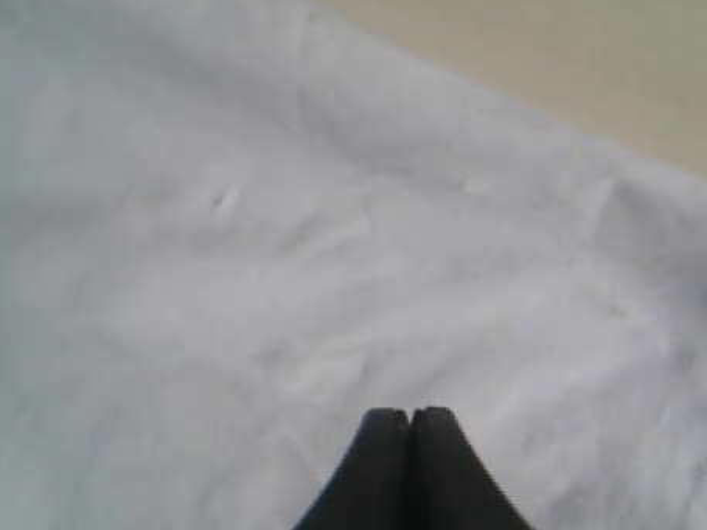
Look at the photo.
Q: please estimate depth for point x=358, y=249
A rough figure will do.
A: Approximately 9 inches.
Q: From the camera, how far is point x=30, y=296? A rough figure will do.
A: Approximately 9 inches.
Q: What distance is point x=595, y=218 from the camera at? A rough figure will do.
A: Approximately 9 inches.
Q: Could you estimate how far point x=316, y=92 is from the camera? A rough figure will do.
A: Approximately 9 inches.
